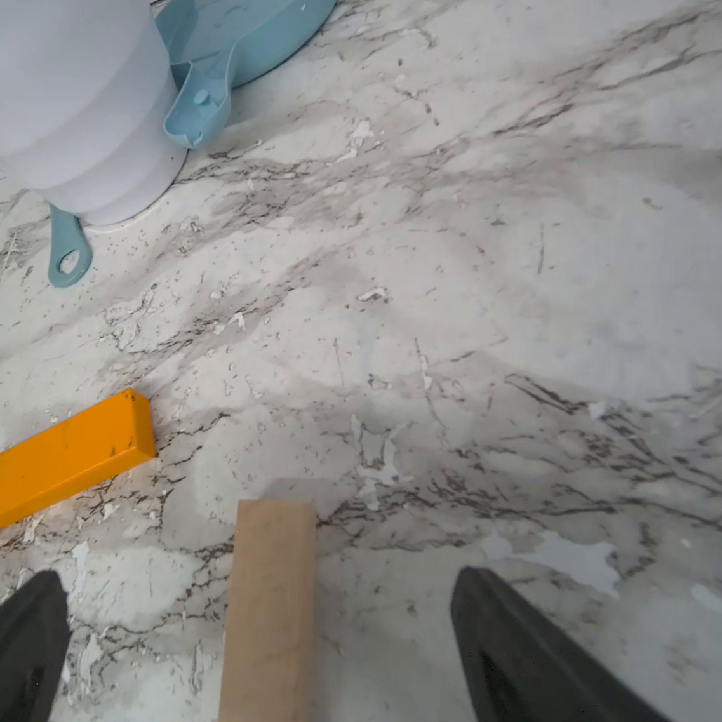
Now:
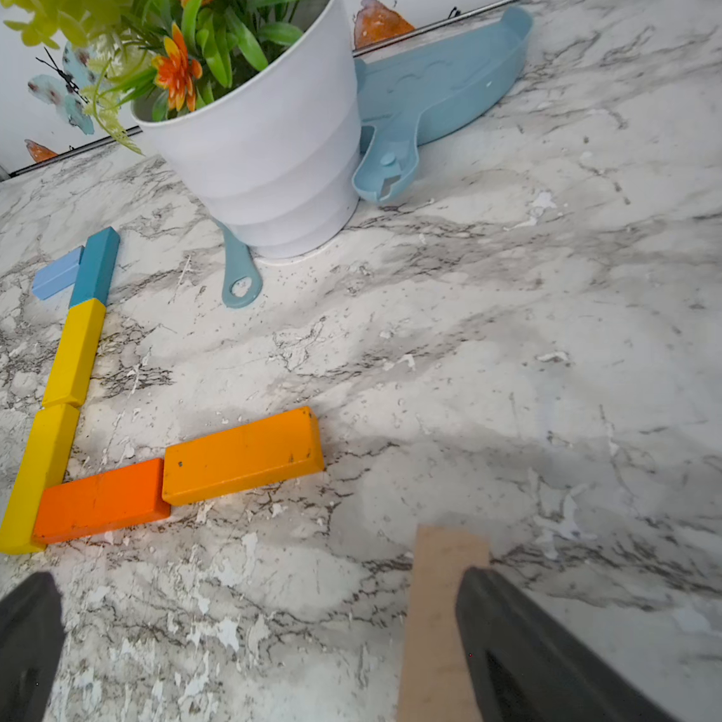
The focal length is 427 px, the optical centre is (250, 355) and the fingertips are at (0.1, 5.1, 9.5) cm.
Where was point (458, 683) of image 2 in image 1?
[278, 670]
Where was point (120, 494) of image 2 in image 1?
out of view
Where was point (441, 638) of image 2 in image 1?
[263, 624]
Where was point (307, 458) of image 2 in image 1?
[131, 447]
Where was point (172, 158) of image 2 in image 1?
out of view
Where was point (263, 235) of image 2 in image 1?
[82, 199]
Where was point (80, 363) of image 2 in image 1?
out of view
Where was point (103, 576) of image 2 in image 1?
out of view
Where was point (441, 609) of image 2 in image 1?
[261, 591]
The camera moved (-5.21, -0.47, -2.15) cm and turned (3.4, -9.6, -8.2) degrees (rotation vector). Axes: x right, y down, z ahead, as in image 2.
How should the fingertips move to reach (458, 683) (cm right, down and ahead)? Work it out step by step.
In image 1: (278, 670)
Lens distortion: small
Corrected for the turn = (278, 670) rotated by (-3.4, 9.6, 8.2) degrees = (303, 723)
Parallax in x = 303 - 458 = -155 px
Pixels from centre = 303 - 250 = 53 px
Depth = (focal length * move right - pixels from centre * move ahead) / parallax = (427 * (-5.21) - 53 * (-2.15)) / (-155) = (-2224.67 - (-113.95)) / (-155) = -2110.72 / (-155) = 13.6 cm
Right of the camera ≈ 6.6 cm
Down from the camera ≈ 9.8 cm
Offset = (right, down, depth) - fingertips = (6.6, 9.8, 13.6) - (0.1, 5.1, 9.5) = (6.5, 4.7, 4.1) cm
Between the fingers? no
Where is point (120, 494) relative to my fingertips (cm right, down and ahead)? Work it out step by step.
In image 1: out of view, so can't triangulate
Estimated depth ≈ 24.1 cm
Right of the camera ≈ -7.3 cm
Down from the camera ≈ 7.3 cm
Offset = (right, down, depth) - fingertips = (-7.3, 7.3, 24.1) - (0.1, 5.1, 9.5) = (-7.4, 2.2, 14.6) cm
Between the fingers? no
